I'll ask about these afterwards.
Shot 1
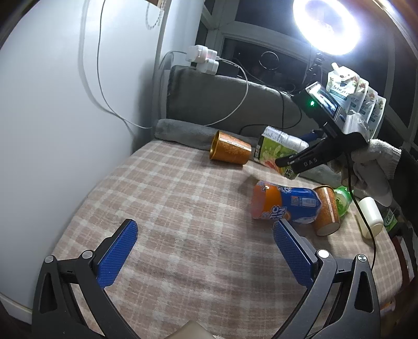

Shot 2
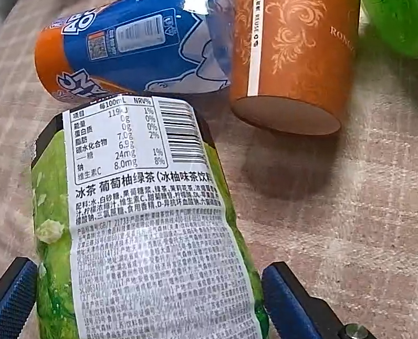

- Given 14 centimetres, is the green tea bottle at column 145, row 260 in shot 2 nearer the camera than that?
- Yes.
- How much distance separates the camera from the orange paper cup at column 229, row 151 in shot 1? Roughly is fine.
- ~34 centimetres.
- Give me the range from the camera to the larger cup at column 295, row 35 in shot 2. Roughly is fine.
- ~11 centimetres.
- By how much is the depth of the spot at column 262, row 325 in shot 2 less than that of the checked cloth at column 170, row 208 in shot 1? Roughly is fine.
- 15 centimetres.
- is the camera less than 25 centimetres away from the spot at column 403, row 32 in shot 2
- Yes.
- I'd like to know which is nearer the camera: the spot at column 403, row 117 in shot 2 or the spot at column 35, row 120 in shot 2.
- The spot at column 403, row 117 in shot 2.
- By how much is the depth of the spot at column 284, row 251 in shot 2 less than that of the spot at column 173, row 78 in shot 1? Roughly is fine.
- 23 centimetres.
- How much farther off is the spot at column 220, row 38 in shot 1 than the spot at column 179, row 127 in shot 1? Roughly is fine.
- ~41 centimetres.
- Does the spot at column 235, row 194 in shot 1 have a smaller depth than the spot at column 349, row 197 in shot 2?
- No.
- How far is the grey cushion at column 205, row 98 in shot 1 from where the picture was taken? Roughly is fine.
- ~39 centimetres.
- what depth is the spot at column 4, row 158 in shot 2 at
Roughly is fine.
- ~24 centimetres.
